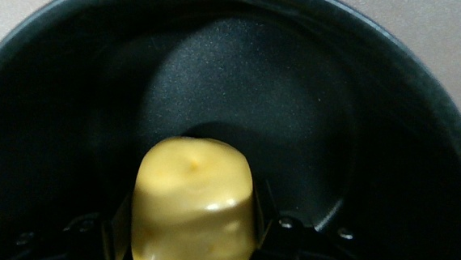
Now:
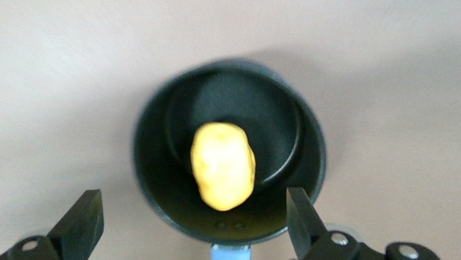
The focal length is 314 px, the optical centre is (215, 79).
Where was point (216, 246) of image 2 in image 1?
out of view
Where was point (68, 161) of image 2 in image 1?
out of view
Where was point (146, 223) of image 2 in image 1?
out of view
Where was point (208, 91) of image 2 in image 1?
[179, 72]
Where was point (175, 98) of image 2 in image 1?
[113, 80]
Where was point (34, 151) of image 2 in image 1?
out of view
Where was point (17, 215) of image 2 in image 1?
out of view
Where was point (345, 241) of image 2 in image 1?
on the gripper
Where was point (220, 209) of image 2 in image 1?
out of view
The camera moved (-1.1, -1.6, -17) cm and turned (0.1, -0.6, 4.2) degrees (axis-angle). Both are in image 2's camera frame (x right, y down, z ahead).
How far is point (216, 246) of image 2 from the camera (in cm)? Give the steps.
Match in image 1: out of view, so can't triangulate
Depth by eye ≈ 30.2 cm
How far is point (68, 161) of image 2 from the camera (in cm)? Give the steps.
Match in image 1: out of view, so can't triangulate
Depth by eye ≈ 38.1 cm
